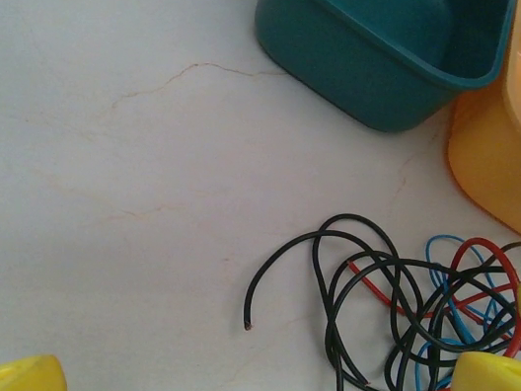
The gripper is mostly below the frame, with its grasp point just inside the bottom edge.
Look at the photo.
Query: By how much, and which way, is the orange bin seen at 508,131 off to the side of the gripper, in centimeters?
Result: Close to 15.1 cm right.
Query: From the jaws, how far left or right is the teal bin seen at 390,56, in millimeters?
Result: From here, 74 mm right.
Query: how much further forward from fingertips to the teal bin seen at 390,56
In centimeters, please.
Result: Looks like 16.5 cm.
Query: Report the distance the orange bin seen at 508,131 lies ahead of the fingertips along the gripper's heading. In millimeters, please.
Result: Approximately 164 mm.
